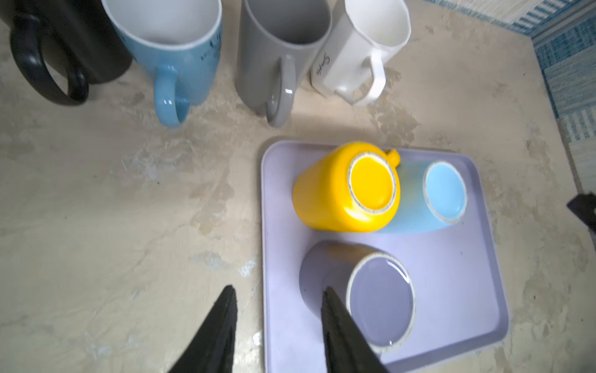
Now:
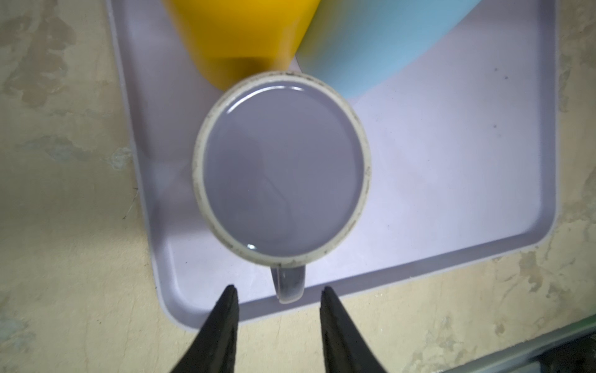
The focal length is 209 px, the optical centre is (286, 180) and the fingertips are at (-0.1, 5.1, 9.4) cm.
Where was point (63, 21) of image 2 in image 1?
[229, 185]
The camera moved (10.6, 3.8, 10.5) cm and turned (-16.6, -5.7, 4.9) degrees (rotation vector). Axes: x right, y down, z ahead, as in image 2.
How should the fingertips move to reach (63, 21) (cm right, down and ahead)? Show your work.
Match in image 1: (229, 185)
Lens distortion: small
With the camera's turn undone = (229, 185) rotated by (16.6, 5.7, -4.9) degrees = (247, 128)
Parallax in x = 247 - 63 = 184 px
Pixels from centre = 247 - 286 = -39 px
Depth = (focal length · move right - pixels from centre · move ahead) / parallax = (209 · 10.6 - (-39) · 10.5) / 184 = (2215.4 - (-409.5)) / 184 = 2624.9 / 184 = 14.3 cm
Right of the camera ≈ -15.3 cm
Down from the camera ≈ -10.2 cm
Offset = (right, down, depth) - fingertips = (-15.3, -10.2, 14.3) - (-0.1, 5.1, 9.4) = (-15.2, -15.3, 4.9) cm
Would the fingertips close on that exact spot? no
